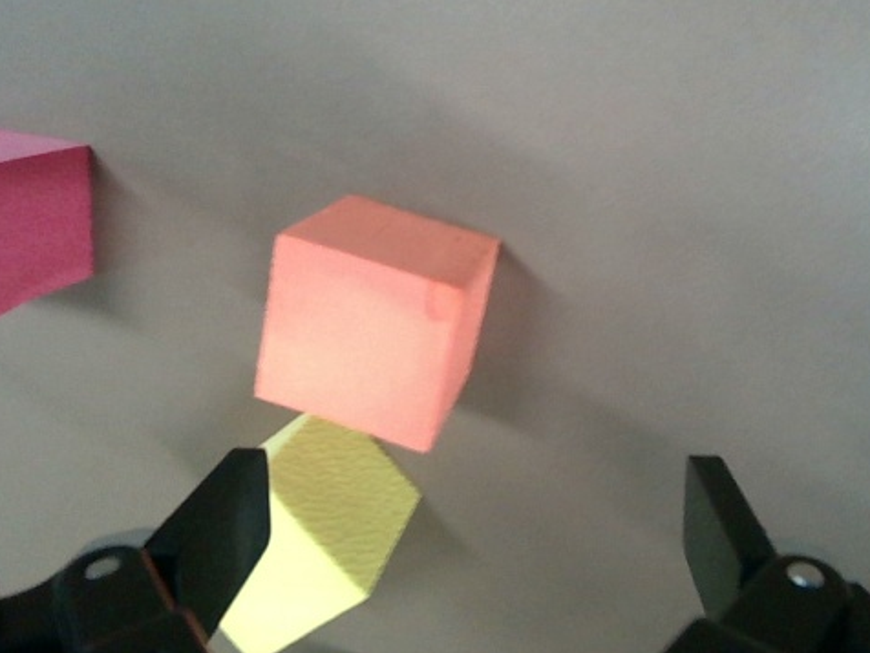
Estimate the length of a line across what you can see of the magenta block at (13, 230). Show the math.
True span ≈ 7.2 cm
Endpoints: (13, 132), (13, 308)
Apparent span = 308 − 132 = 176 px
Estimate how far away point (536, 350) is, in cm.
28.0
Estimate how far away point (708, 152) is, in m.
0.25
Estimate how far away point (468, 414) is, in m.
0.29
